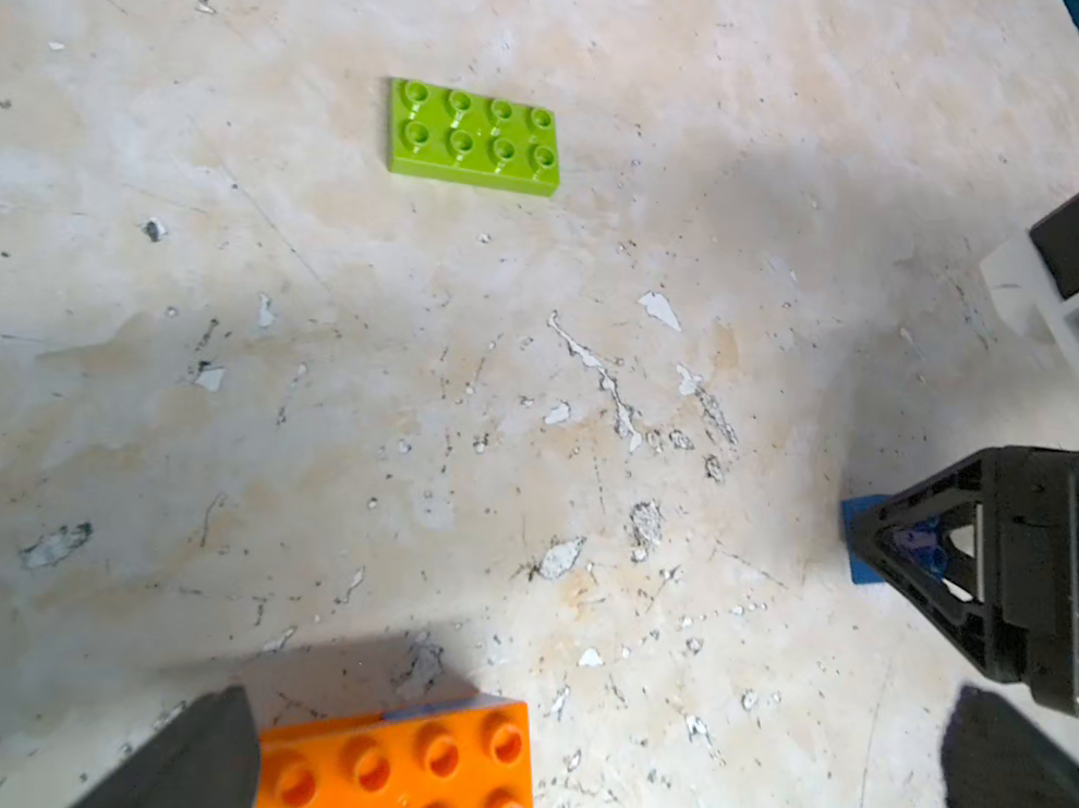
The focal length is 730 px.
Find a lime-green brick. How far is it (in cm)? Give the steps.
Pixel: (462, 139)
Edges: (390, 124), (557, 151)
Apparent size = sqrt((557 - 390)^2 + (151 - 124)^2) = 169 px
Physical size ≈ 6.1 cm
Distance from the camera = focal length * physical size / apparent size = 730 * 6.1 / 169 = 26.3 cm
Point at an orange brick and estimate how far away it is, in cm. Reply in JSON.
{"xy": [389, 797], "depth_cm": 16.9}
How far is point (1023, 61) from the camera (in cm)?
52.0
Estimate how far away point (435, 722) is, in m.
0.179
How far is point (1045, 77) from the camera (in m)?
0.528
